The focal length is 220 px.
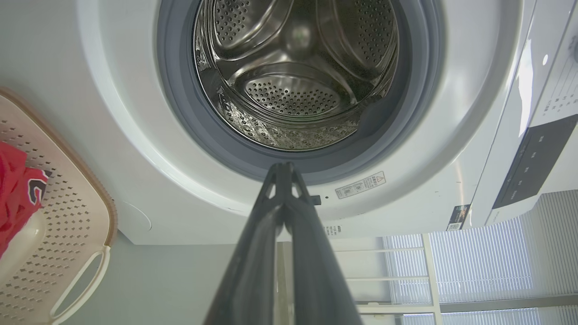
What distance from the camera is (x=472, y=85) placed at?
0.254 meters

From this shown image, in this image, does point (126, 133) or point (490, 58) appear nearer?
point (490, 58)

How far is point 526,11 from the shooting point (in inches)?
7.80

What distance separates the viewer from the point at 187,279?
2.379ft

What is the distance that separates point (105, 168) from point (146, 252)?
0.333 metres

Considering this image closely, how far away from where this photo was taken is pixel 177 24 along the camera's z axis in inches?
10.05

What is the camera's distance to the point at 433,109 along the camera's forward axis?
28.0 cm

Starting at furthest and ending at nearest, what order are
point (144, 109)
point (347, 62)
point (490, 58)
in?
1. point (347, 62)
2. point (144, 109)
3. point (490, 58)

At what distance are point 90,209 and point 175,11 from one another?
348 mm

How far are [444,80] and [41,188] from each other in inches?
23.46

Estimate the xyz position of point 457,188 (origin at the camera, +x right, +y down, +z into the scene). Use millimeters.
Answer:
(259, 49, 328)

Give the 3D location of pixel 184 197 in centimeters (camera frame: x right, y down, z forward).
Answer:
(-18.2, 7.4, 39.6)

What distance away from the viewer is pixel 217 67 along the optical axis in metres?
0.656

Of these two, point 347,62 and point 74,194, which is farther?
point 347,62

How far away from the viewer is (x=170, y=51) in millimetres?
273

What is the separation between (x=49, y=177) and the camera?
1.095ft

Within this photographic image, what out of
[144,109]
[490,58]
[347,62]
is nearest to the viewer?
[490,58]

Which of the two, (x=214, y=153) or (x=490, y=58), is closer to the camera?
(x=490, y=58)

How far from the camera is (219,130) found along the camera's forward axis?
0.381m

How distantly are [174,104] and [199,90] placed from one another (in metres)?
0.071

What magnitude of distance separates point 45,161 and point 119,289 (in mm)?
356

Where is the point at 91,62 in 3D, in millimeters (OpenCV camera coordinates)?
(-246, -117, 270)

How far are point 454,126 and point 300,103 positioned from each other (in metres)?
0.487
